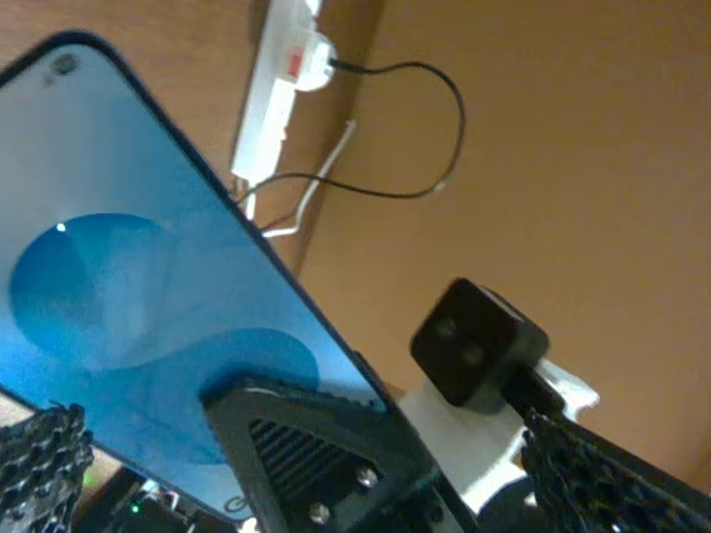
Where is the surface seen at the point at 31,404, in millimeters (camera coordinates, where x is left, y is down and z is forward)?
(85, 36, 118)

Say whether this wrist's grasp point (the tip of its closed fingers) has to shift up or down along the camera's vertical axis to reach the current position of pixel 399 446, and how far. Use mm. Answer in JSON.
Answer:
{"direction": "down", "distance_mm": 27}

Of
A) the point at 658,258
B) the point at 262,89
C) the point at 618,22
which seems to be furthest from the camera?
the point at 658,258

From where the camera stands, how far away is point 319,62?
1.408 ft

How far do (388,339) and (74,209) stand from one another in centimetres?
82.3

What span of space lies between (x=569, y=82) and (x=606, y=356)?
1.428 feet

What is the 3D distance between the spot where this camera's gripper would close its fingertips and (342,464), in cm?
7.8

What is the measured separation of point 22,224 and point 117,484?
1.623 ft

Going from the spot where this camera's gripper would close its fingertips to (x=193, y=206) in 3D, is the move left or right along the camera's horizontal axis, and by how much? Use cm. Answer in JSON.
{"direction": "left", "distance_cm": 3.0}

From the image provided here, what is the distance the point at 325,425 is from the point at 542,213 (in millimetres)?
696

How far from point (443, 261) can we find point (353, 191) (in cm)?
19.4

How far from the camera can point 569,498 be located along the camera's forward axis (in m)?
0.090

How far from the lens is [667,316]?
0.772 meters

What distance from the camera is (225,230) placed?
4.72 inches

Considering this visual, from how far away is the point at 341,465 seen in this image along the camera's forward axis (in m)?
0.165

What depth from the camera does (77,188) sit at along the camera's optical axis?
0.325ft

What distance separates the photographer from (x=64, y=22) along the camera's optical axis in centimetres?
22.9

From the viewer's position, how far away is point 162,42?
11.93 inches

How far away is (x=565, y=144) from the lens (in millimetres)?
734

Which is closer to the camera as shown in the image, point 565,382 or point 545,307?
point 565,382

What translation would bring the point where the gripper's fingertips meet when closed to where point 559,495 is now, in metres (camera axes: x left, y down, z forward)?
(-0.047, 0.009, -0.001)

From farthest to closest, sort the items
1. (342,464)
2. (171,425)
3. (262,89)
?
1. (262,89)
2. (342,464)
3. (171,425)

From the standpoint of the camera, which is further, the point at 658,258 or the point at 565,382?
the point at 658,258

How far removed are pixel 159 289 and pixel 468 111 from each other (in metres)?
0.718

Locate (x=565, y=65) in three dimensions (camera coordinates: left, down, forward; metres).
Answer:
(-0.297, -0.286, 0.707)

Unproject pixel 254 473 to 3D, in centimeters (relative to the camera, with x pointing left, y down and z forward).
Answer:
(3.3, 6.7, 15.4)

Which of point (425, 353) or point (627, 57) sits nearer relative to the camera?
point (425, 353)
